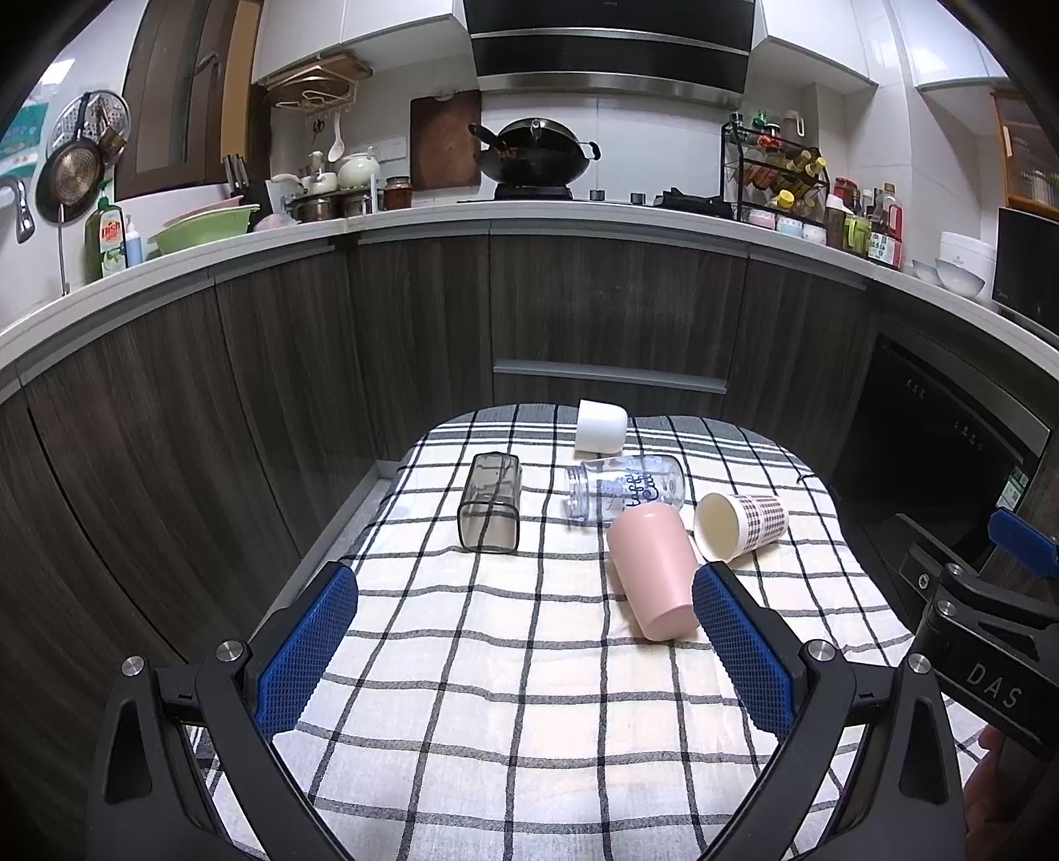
If this photo were turned upside down, which would then appear lower in it: the white cup at (598, 427) or the wok at (535, 156)?
Answer: the wok
Listing them left to right as the camera sees them, which should I name first, the plaid paper cup at (742, 522) or the smoky square cup at (489, 508)?
Answer: the smoky square cup
If the two objects were slid sideways until they lined up along the camera's line of sight, which would be blocked from view, the wok at (535, 156) or the smoky square cup at (489, 508)?
Answer: the wok
If you faced the camera, which of your ears, right or left, would be nearer to the plaid paper cup at (742, 522)?
Answer: left
If a sensor reports each object's distance from the lens in meters, which reading would be higher, the wok at (535, 156) or the plaid paper cup at (742, 522)?
Answer: the wok
In a top-to-bottom list of what's in the photo, would the wok at (535, 156) be placed ahead of the smoky square cup at (489, 508)?
Answer: yes
